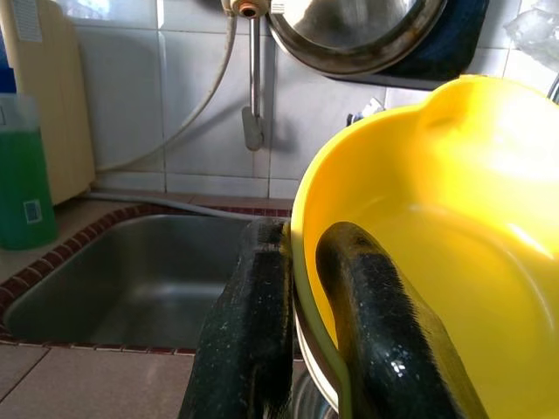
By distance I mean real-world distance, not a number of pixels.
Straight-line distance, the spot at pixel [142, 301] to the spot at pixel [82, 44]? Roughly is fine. roughly 42 cm
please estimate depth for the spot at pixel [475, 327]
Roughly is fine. roughly 13 cm
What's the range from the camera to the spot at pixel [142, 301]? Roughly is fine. roughly 55 cm
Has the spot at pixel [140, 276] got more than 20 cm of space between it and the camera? yes
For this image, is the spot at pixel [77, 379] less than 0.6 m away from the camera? yes
